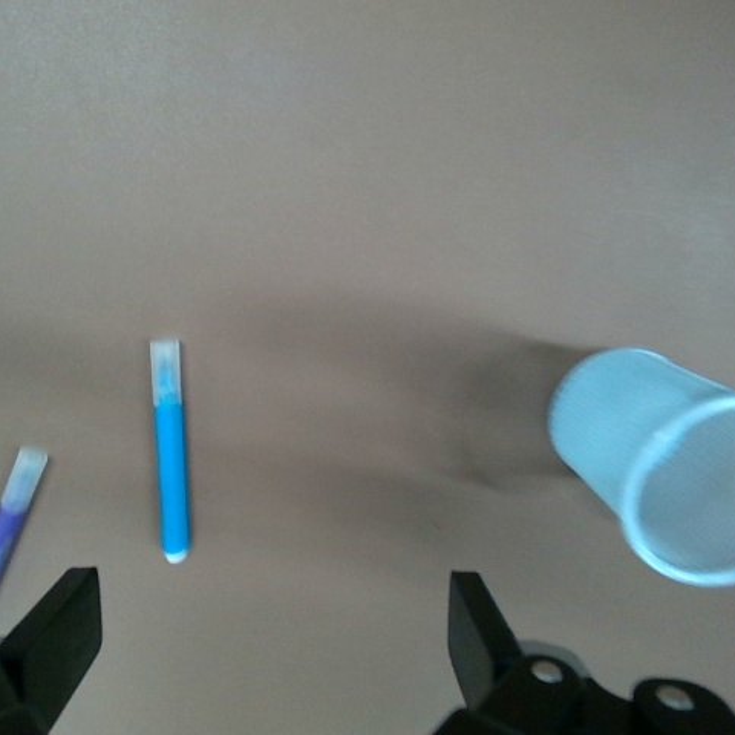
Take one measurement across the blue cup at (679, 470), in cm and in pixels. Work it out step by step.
Actual size: about 8.4 cm
Endpoints: (645, 561), (712, 382)
Size in the image = sqrt((712 - 645)^2 + (561 - 382)^2) = 191 px
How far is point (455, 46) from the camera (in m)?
0.287
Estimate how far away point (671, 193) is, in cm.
30.9
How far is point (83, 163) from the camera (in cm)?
29.8
